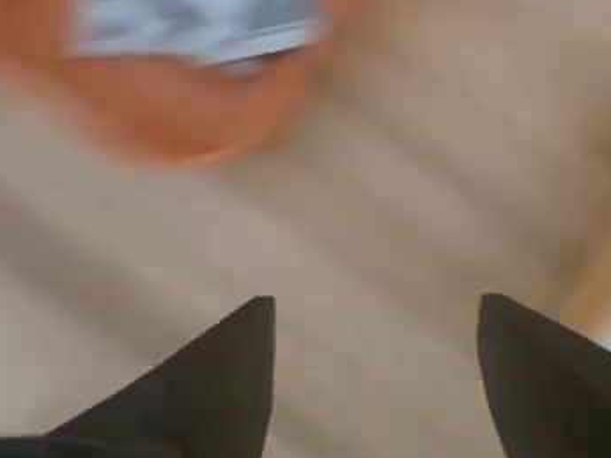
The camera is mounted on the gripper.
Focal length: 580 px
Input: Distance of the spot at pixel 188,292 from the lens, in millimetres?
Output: 245 millimetres
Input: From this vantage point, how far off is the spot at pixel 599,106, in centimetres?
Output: 22.6 centimetres
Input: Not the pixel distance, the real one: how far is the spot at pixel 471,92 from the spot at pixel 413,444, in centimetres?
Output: 14.7 centimetres
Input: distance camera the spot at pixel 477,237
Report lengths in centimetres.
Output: 23.3 centimetres
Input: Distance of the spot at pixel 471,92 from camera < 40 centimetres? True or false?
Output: True
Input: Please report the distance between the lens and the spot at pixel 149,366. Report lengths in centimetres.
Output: 24.7 centimetres
